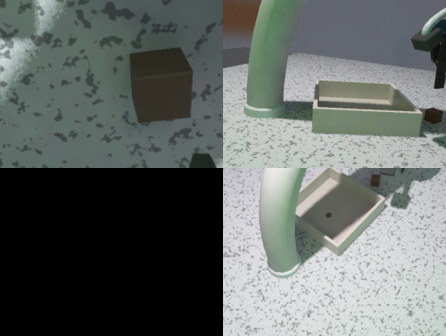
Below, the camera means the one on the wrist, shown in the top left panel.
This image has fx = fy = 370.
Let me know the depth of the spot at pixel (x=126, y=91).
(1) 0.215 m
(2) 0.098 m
(1)
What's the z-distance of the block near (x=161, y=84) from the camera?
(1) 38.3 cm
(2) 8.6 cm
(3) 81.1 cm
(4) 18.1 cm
(4)
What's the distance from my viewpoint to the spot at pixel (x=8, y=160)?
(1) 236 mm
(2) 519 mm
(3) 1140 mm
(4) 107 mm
(1)
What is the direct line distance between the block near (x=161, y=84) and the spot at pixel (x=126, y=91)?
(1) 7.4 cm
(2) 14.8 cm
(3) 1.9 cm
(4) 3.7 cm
(4)
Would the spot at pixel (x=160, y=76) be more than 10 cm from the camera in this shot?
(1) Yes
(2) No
(1)
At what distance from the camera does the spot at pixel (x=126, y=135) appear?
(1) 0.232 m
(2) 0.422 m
(1)
